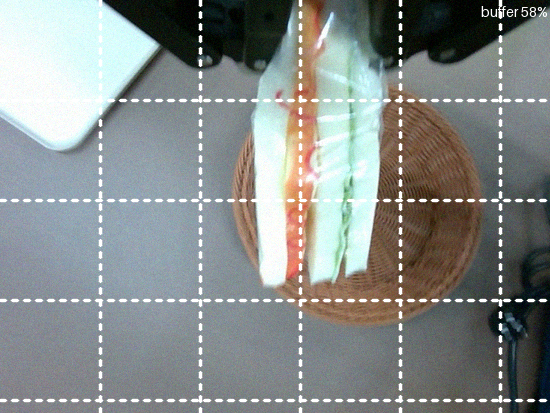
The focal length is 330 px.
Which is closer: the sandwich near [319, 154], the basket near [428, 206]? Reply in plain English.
Should be the sandwich.
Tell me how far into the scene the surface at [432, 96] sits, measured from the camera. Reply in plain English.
Depth: 47.6 cm.
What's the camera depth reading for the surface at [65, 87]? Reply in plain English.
Roughly 45.0 cm from the viewpoint.
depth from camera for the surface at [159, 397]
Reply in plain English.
It's roughly 38.3 cm from the lens.
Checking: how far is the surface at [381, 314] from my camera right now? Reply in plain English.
37.4 cm or so.
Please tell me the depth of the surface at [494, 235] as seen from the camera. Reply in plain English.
Somewhere near 43.9 cm.
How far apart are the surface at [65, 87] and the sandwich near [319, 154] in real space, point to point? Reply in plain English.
It's about 46.3 cm.
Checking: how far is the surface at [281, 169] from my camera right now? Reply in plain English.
The camera is 12.8 cm from the surface at [281, 169].
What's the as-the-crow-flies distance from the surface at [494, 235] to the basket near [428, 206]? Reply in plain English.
My estimate is 10.0 cm.
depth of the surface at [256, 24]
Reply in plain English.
Somewhere near 8.8 cm.
